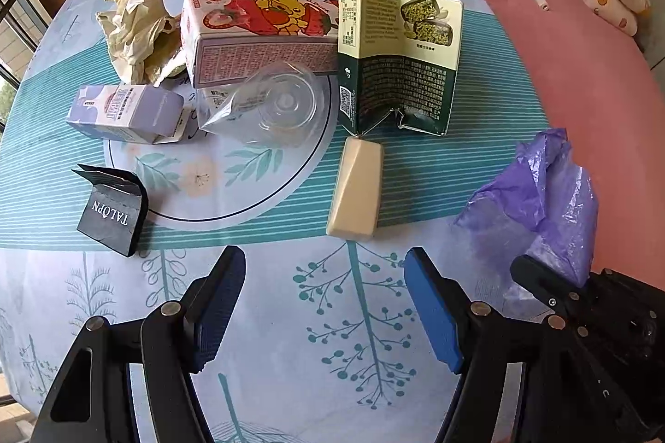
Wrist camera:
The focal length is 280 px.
Is a small rightward camera yaw a good way to centre the black packet at column 111, row 212? no
The lilac box at column 127, row 113 would vanish from the frame earliest under a pan in which direction, right or left? right
If the gripper is at the image centre, which way, left or right, must it move in the image to get away from the black packet at column 111, row 212? right
